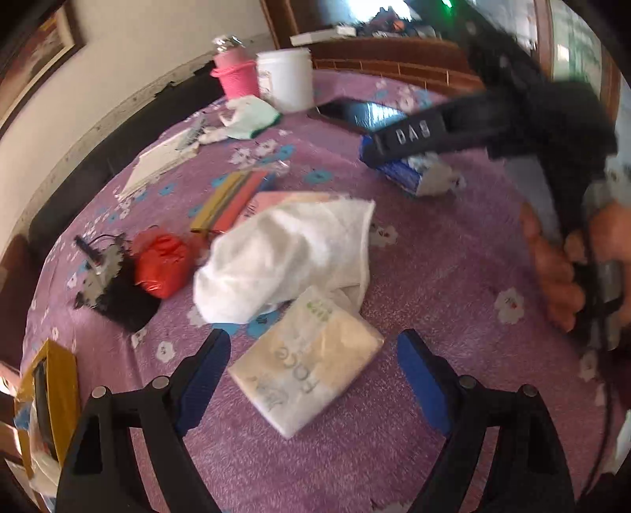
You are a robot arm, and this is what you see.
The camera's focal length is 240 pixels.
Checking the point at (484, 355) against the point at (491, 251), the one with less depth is the point at (484, 355).
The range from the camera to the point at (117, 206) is 32.4 cm.
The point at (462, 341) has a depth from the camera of 10.8 cm.
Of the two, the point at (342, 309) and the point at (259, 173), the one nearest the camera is the point at (342, 309).
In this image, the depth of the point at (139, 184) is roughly 33.3 cm.
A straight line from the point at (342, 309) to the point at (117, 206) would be 44.5 cm long.
